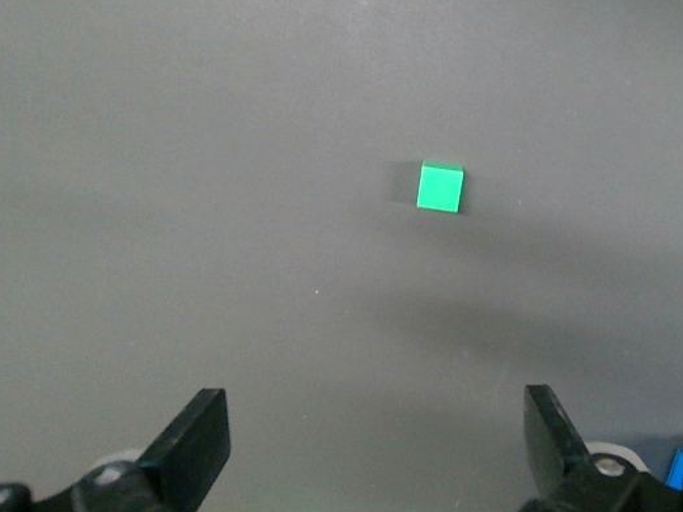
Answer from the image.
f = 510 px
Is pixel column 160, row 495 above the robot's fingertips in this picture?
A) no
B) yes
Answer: A)
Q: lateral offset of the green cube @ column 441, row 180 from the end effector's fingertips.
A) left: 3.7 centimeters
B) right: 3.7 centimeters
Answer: B)
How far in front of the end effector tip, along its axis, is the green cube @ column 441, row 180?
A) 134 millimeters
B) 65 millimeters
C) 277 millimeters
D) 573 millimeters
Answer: C)
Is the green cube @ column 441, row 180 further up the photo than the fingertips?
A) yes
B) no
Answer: A)
